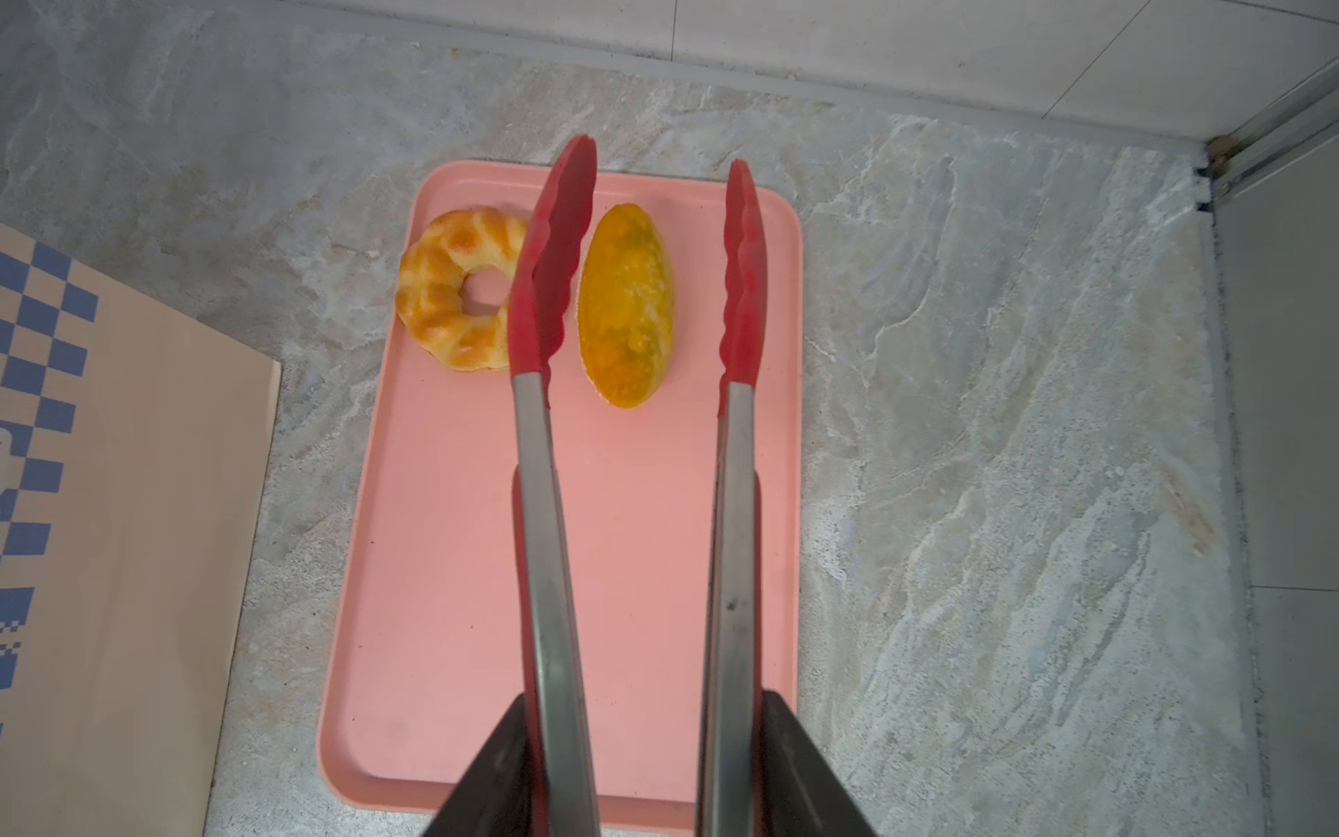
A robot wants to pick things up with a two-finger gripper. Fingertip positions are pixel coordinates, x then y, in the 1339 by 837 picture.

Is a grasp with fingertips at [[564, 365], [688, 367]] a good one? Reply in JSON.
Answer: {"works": true}

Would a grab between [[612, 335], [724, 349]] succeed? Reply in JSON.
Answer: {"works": false, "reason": "finger_hits_object"}

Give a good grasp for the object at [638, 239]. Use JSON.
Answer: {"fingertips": [[566, 318], [689, 319]]}

